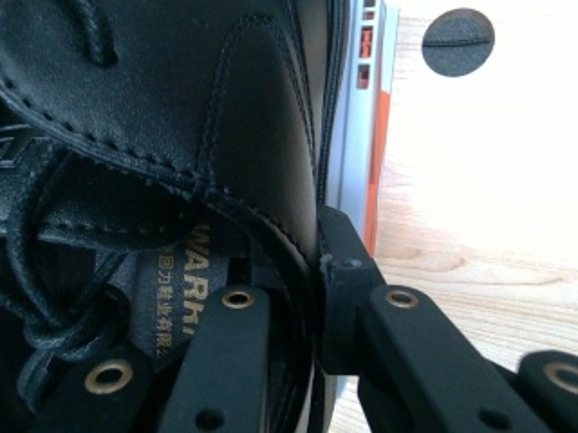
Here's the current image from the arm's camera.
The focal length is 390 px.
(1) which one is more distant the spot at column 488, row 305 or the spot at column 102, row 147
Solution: The spot at column 488, row 305
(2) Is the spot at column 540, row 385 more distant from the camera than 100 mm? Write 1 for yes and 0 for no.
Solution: 0
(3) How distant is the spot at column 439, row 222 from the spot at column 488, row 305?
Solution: About 73 mm
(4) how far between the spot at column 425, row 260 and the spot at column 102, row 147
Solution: About 299 mm
